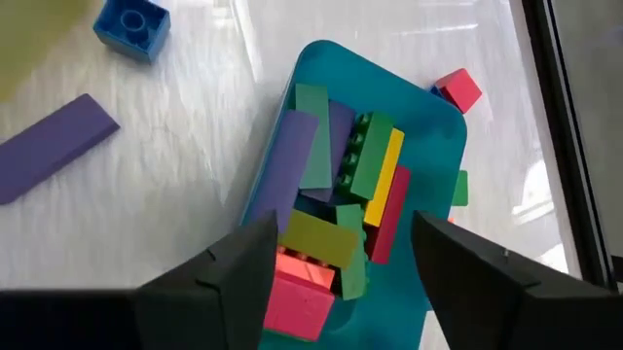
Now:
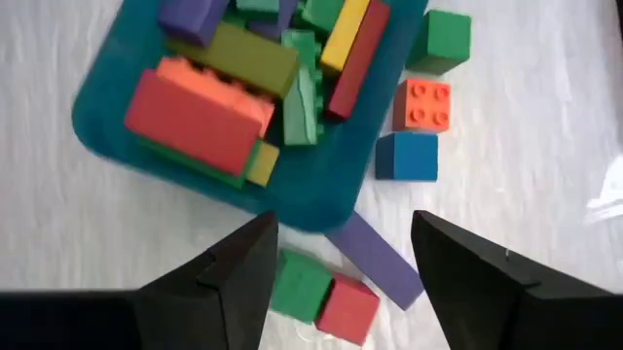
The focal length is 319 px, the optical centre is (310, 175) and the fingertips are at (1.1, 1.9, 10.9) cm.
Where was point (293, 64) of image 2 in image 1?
[352, 244]
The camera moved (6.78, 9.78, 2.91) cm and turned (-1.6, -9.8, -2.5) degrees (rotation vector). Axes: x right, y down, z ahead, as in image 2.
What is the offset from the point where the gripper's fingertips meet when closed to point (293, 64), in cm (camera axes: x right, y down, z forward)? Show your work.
Same point in image 1: (352, 244)
Lens distortion: small
Corrected for the turn = (352, 244) rotated by (1.6, 9.8, 2.5) degrees = (406, 240)
Parallax in y = 240 − 64 = 176 px
Pixels from centre = 240 − 175 = 65 px
Depth = (focal length × move down − pixels from centre × move ahead) ÷ parallax = (319 × 9.78 − 65 × 2.91) ÷ 176 = (3119.82 − 189.15) ÷ 176 = 2930.67 ÷ 176 = 16.7 cm
Right of the camera = (x − centre x) × depth ÷ focal length = (293 − 310) × 16.7 ÷ 319 = -0.9 cm
Down from the camera = (y − centre y) × depth ÷ focal length = (64 − 175) × 16.7 ÷ 319 = -5.8 cm
From the fingertips = (right, down, depth) − fingertips = (-0.9, -5.8, 16.7) − (1.1, 1.9, 10.9) = (-2.0, -7.7, 5.8) cm
Is that point where the fingertips would close? no
